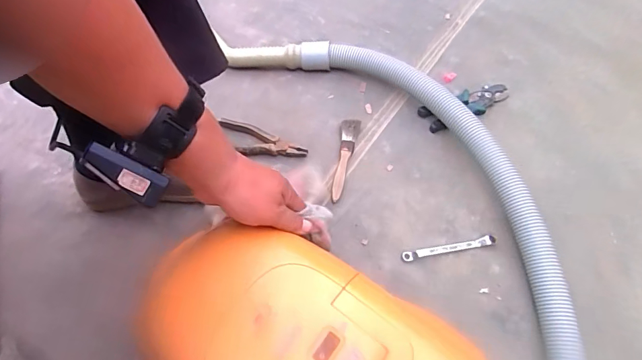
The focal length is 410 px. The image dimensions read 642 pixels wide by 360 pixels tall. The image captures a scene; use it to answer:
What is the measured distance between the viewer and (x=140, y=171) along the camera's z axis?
347mm

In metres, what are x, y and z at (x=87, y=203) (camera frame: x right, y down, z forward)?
(-0.347, 0.035, 0.609)

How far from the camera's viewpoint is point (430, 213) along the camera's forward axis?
616mm

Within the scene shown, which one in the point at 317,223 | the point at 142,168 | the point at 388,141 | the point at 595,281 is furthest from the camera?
the point at 388,141

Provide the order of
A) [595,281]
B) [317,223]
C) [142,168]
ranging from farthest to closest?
[595,281] > [317,223] > [142,168]

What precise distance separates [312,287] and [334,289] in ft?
0.07

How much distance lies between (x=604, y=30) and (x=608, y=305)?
54.9 cm

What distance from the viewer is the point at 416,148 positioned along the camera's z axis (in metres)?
0.67

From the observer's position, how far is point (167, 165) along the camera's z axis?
1.220ft

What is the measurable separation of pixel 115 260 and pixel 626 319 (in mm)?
703

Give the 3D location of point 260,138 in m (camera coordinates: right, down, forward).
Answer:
(-0.100, -0.069, 0.679)

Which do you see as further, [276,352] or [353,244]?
[353,244]

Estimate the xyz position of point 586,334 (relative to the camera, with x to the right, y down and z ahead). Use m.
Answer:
(0.343, 0.200, 0.530)

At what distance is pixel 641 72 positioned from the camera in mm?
757

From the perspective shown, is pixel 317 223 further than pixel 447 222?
No

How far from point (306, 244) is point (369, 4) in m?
0.62

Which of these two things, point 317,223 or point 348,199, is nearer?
point 317,223

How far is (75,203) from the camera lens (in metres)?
0.64

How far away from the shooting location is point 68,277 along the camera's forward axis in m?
0.59

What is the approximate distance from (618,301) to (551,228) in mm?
122

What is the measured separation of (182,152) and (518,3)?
2.625 ft

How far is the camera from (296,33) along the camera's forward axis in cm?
82.1

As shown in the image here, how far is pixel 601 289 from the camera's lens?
0.55 metres
